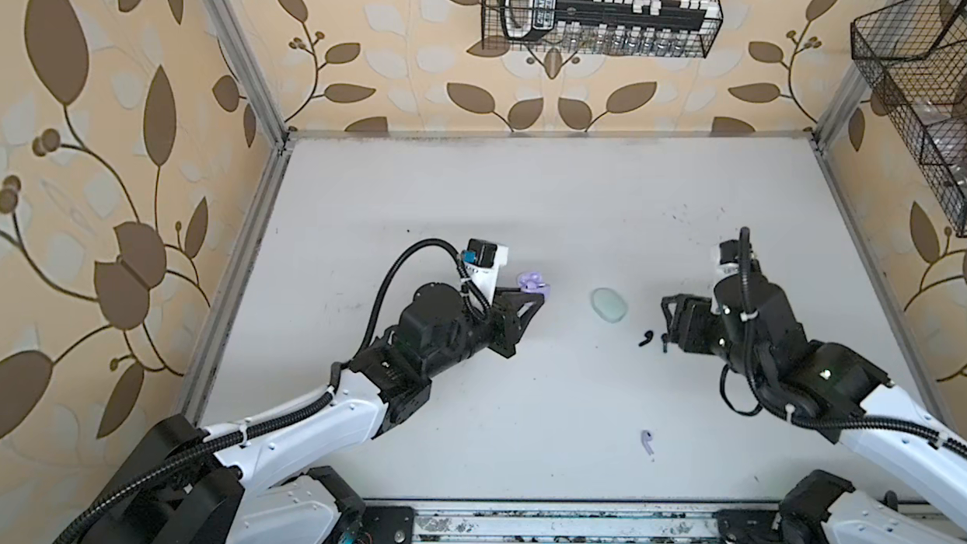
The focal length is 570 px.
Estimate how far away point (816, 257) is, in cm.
103.6
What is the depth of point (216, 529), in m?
0.420
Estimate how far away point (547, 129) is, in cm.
125.4
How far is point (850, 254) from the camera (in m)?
1.043
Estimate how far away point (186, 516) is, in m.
0.416
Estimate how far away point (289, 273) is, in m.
1.021
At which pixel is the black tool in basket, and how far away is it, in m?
(533, 4), 0.847 m
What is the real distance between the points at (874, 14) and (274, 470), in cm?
96.0
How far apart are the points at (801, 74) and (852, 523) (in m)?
0.813
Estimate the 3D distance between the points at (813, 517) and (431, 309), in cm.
48.3
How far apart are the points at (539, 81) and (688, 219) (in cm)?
39.9
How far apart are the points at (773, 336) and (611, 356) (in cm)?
37.3
